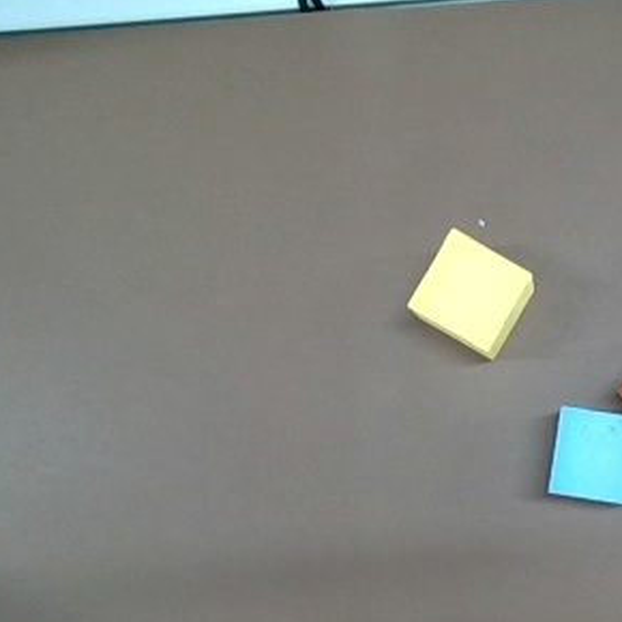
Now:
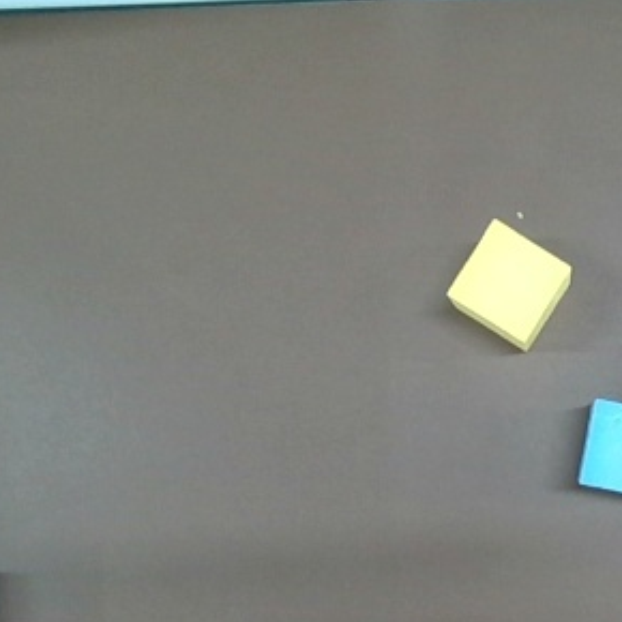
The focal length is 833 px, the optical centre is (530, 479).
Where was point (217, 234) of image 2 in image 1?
[178, 254]
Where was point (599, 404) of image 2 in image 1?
[565, 411]
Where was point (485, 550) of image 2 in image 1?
[459, 562]
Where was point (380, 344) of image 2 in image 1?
[346, 358]
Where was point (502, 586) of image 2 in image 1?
[478, 598]
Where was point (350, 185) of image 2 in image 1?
[310, 199]
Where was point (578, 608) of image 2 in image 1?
[554, 617]
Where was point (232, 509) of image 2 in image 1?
[203, 529]
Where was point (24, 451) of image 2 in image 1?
out of view
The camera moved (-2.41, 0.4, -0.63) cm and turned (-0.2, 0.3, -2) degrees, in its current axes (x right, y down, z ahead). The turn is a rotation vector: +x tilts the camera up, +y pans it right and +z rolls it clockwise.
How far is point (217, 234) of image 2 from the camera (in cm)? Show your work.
Match in image 1: (178, 254)
Lens distortion: small
Corrected for the turn = (178, 254) rotated by (0.2, -0.3, 2) degrees = (181, 238)
Shift in x = 181 - 217 = -36 px
Pixels from centre = 181 - 530 = -349 px
Depth = (focal length * move right - pixels from centre * move ahead) / shift = (833 * (-2.41) - (-349) * (-0.63)) / (-36) = (-2007.53 - 219.87) / (-36) = -2227.4 / (-36) = 61.9 cm
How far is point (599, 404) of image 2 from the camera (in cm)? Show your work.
Match in image 1: (565, 411)
Lens distortion: small
Corrected for the turn = (565, 411) rotated by (0.2, -0.3, 2) degrees = (563, 409)
Shift in x = 563 - 599 = -36 px
Pixels from centre = 563 - 530 = 33 px
Depth = (focal length * move right - pixels from centre * move ahead) / shift = (833 * (-2.41) - 33 * (-0.63)) / (-36) = (-2007.53 - (-20.79)) / (-36) = -1986.74 / (-36) = 55.2 cm
